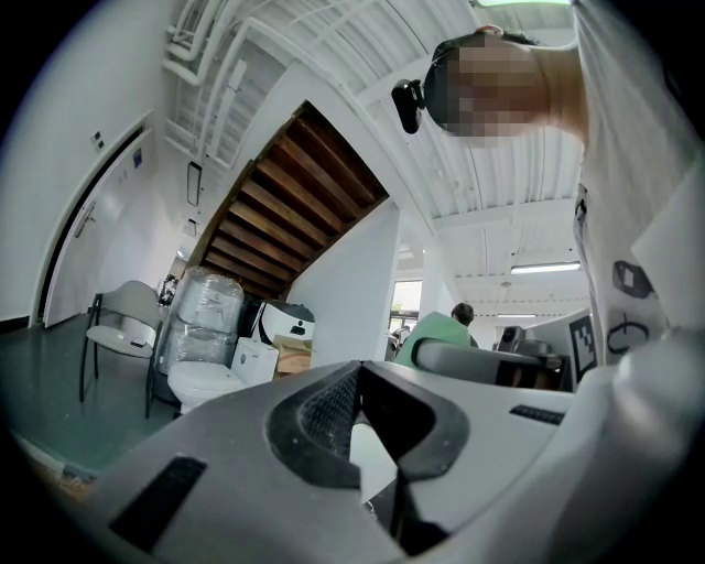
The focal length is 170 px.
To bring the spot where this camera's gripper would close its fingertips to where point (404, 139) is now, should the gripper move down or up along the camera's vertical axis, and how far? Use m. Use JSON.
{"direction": "up", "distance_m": 1.352}

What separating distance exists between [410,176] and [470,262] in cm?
212.9

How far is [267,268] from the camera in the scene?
213.1cm

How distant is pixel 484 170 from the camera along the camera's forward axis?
1217 mm

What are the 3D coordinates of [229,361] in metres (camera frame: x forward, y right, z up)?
(1.081, -1.025, -0.664)

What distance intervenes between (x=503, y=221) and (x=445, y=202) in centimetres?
72.0

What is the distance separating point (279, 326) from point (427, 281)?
1.83 metres

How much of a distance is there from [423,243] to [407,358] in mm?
2393

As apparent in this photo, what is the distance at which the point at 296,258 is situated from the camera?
7.369 ft

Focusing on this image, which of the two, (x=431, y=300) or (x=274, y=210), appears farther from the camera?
(x=431, y=300)

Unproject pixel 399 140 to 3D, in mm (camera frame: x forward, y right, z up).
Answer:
(1238, 401, 1294)

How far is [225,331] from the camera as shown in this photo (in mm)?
1092

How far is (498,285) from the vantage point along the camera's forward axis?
2.76m

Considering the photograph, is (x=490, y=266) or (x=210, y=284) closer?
(x=210, y=284)

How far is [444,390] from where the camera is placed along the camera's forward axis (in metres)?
0.06

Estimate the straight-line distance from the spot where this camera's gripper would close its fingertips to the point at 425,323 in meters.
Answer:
0.07

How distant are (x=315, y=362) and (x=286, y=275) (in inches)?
53.08

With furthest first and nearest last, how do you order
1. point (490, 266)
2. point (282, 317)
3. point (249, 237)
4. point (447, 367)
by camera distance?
point (490, 266), point (249, 237), point (282, 317), point (447, 367)

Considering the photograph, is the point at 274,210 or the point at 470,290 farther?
the point at 470,290

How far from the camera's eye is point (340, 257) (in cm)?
199.9

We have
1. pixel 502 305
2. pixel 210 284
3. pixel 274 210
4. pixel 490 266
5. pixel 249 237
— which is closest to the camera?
pixel 210 284

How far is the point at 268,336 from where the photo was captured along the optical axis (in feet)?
4.33

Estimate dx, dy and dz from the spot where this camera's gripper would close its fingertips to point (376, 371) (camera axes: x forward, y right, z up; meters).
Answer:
(-0.018, 0.004, -0.002)

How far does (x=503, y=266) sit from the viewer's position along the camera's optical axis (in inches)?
95.65

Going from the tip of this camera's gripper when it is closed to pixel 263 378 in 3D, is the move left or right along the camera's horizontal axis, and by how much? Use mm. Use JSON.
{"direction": "left", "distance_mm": 638}

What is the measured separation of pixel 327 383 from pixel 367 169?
194.2 centimetres

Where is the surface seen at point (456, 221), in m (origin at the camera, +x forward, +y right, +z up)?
(1.824, 1.255, 0.731)
